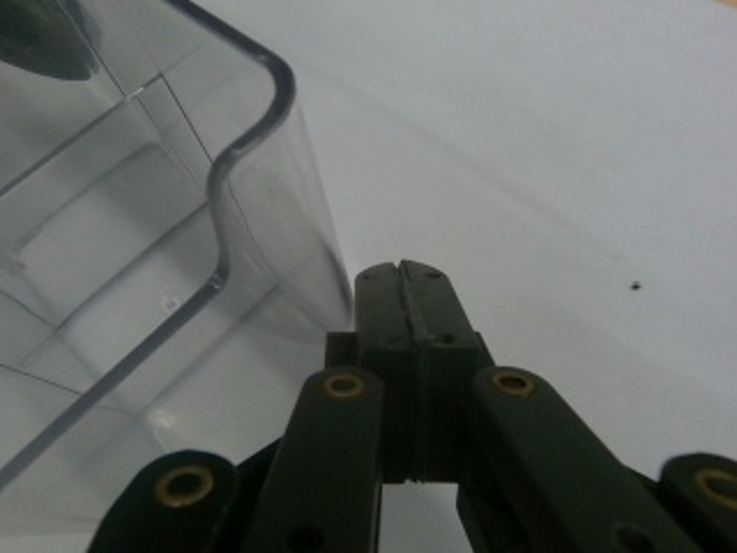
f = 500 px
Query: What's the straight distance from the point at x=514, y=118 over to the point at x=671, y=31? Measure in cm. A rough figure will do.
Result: 7 cm.
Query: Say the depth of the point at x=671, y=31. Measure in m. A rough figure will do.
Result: 0.18 m.
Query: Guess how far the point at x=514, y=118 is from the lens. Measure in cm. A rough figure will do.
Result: 17 cm.
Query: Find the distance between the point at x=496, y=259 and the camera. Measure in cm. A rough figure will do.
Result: 15 cm.
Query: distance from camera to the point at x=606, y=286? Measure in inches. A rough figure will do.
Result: 6 in.
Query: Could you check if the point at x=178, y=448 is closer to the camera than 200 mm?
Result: Yep.
